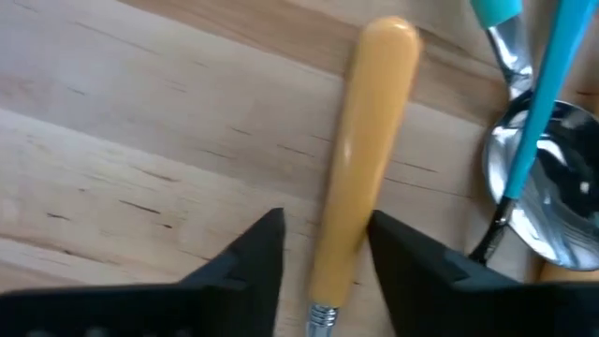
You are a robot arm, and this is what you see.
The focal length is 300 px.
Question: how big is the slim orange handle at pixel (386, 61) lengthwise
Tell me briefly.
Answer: 9.9 centimeters or so.

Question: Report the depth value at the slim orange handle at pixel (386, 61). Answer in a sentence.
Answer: Its depth is about 9.0 centimeters.

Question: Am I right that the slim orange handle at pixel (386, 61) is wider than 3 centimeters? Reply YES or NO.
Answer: NO

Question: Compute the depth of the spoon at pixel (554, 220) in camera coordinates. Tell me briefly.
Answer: Estimated at 10.4 centimeters.

